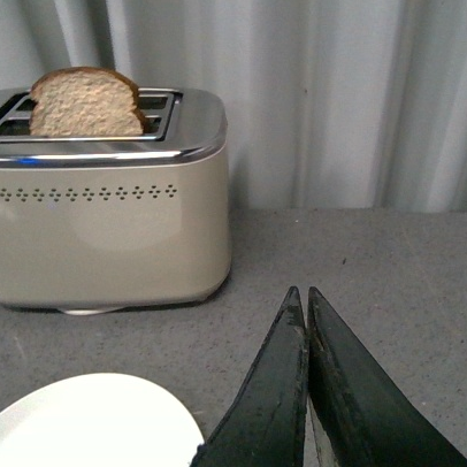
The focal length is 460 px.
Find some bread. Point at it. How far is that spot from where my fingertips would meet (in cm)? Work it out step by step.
Where the fingertips would meet: at (289, 299), depth: about 10.0 cm
Bread: at (83, 101), depth: about 40.0 cm
Ahead = object depth - fingertip depth = 40.0 - 10.0 = 30.0 cm
Right of the fingertips: about -15.7 cm
Down from the fingertips: about -10.5 cm
Distance = sqrt(ahead^2 + right^2 + down^2) = sqrt(30.0^2 + (-15.7)^2 + (-10.5)^2) = 35.5 cm
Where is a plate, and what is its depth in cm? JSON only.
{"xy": [104, 420], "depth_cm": 36.1}
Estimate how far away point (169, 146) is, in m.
0.372
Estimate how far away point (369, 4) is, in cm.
49.4
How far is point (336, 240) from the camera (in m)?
0.578
